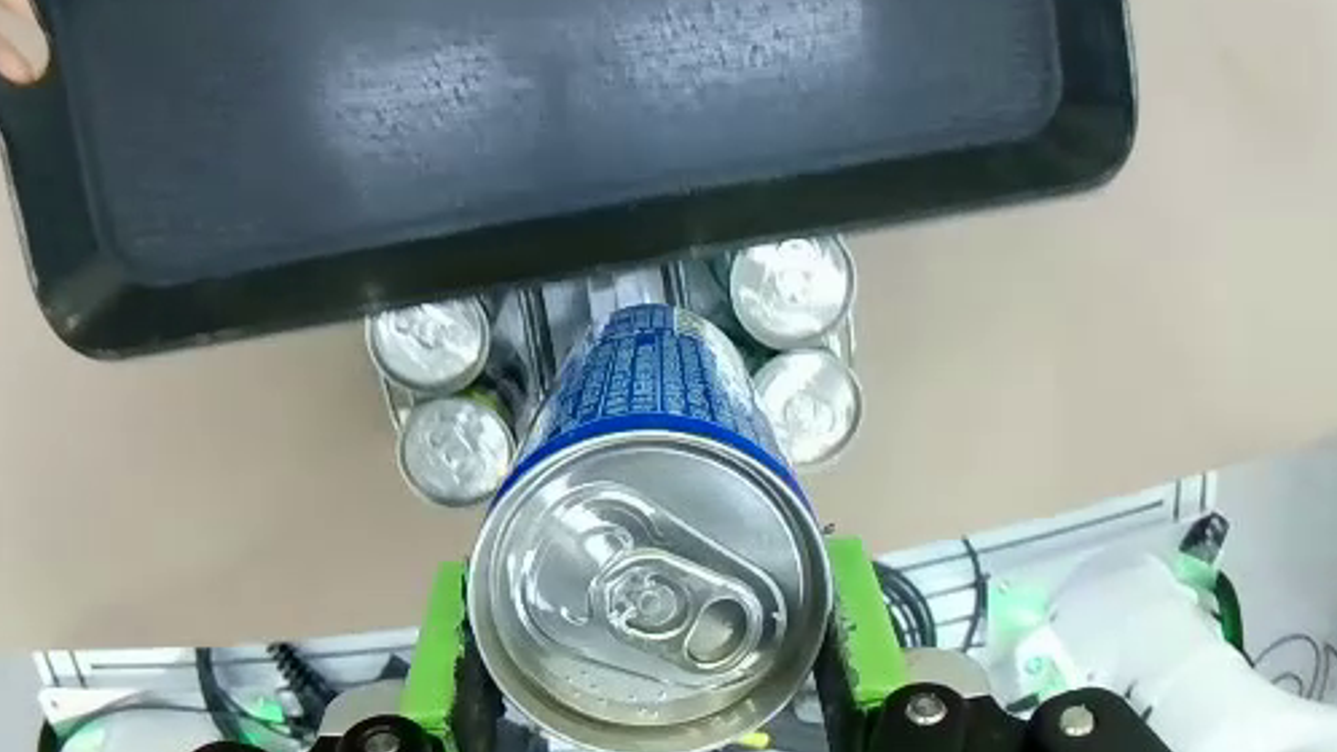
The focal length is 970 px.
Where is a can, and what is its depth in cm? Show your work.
Location: (793, 283)
Endpoints: (732, 302), (852, 285)
Size in pixels = sqrt((852 - 732)^2 + (302 - 285)^2) = 121 px
Actual size: about 5.0 cm
Depth = focal length * actual size / size in pixels = 970 * 5.0 / 121 = 40.1 cm
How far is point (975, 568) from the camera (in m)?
0.725
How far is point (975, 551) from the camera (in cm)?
72.3
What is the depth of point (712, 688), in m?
0.124
